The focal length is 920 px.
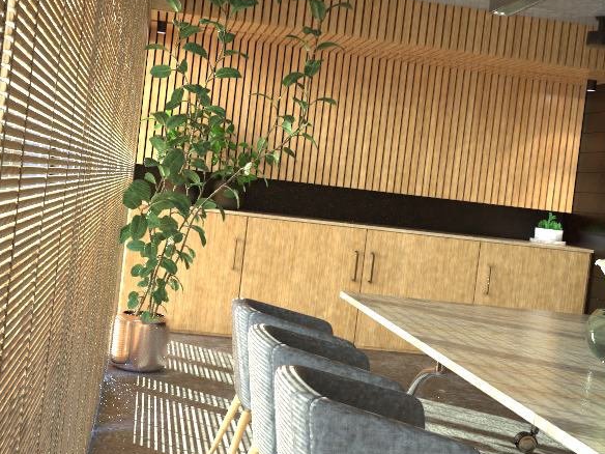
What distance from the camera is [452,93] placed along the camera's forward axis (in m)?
10.1

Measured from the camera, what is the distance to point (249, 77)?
9737 millimetres

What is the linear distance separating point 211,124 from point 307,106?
0.95 m

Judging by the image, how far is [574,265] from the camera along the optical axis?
9812 mm

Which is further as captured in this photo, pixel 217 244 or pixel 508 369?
pixel 217 244

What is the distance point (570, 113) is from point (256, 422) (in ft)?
24.5

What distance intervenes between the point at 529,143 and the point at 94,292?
24.4 feet

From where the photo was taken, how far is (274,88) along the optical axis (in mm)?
9814

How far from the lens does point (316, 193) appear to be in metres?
10.1

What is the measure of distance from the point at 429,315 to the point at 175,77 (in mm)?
5384

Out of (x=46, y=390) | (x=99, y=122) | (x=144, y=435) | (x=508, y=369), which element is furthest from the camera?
(x=144, y=435)

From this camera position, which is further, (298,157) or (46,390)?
(298,157)

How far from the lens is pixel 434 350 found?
161 inches

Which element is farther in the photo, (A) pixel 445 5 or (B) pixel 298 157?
(B) pixel 298 157

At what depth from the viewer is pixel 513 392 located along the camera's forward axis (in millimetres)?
3342

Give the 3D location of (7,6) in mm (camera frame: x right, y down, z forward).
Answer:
(-345, -258, 1064)

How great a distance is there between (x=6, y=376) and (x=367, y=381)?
2.55 meters

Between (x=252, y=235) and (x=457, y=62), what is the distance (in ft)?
9.28

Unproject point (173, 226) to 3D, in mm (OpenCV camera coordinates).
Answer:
(-965, -4, 6850)

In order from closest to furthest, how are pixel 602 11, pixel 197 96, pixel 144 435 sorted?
pixel 144 435
pixel 197 96
pixel 602 11

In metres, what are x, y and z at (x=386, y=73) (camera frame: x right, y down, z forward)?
(0.92, -1.67, 9.98)

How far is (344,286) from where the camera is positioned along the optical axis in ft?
30.9

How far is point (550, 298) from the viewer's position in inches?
385
